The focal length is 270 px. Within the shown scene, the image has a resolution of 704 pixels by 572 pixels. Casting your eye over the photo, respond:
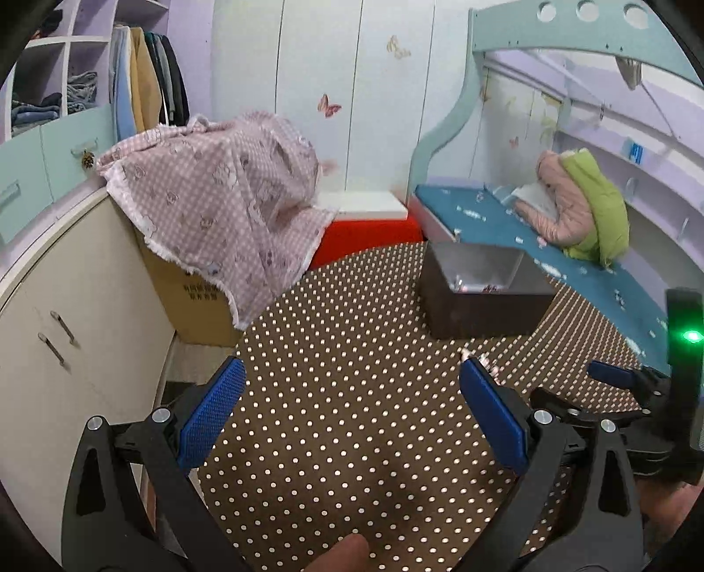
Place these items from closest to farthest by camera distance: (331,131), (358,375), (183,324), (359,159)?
(358,375)
(183,324)
(331,131)
(359,159)

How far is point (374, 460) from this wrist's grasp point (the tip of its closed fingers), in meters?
0.108

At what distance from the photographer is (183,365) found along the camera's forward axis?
95.2 centimetres

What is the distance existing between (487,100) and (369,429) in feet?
5.841

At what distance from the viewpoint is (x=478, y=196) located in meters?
1.483

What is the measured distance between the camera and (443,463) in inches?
6.61

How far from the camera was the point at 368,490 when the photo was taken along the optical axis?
0.152m

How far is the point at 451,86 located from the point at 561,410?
5.352 feet

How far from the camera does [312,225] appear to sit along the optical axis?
120.6cm

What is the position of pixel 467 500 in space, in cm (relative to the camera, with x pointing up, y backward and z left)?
(-16.3, -14.0, -8.7)

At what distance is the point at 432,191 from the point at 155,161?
136.7cm

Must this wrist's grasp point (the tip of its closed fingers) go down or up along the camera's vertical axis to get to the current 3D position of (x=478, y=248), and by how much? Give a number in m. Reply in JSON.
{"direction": "up", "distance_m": 0.077}

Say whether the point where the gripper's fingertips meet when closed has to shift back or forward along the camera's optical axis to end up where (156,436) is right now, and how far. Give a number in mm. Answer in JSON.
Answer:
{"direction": "back", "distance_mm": 79}

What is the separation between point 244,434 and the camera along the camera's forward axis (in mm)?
178

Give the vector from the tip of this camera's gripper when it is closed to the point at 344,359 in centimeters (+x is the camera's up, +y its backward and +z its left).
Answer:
(-3.7, -11.7, 0.7)

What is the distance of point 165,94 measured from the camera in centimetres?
72.0

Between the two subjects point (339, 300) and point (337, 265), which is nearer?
point (339, 300)

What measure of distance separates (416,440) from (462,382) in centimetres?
11.3

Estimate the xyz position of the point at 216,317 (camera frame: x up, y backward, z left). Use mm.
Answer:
(-131, -944, 523)

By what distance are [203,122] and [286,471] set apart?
1.215 metres

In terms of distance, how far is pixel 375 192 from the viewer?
4.915 feet

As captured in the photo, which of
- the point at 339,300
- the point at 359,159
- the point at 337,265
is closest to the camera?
the point at 339,300

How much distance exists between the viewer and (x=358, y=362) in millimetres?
246

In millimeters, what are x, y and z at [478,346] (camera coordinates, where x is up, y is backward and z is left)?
(-69, -267, -138)

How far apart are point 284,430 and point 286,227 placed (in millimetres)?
1057

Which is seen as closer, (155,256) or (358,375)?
(358,375)

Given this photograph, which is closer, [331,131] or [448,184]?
[331,131]
